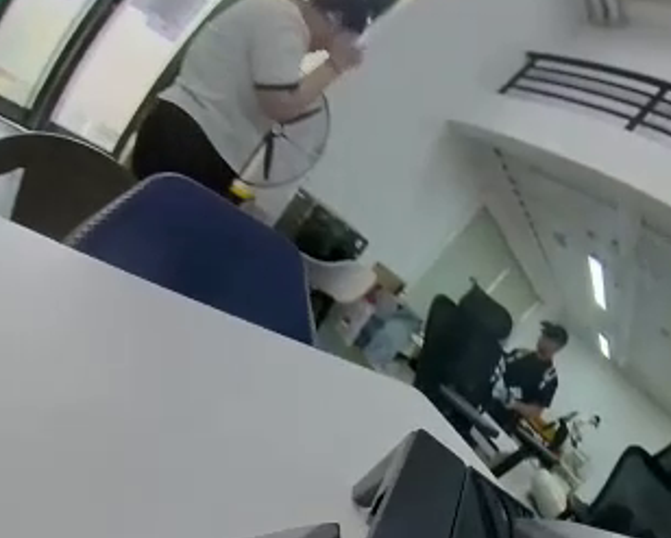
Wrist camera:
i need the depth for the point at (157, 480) 170 mm.
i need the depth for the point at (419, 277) 4307 mm.
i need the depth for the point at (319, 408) 354 mm.
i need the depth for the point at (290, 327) 586 mm.
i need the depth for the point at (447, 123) 3453 mm.
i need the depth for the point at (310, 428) 310 mm.
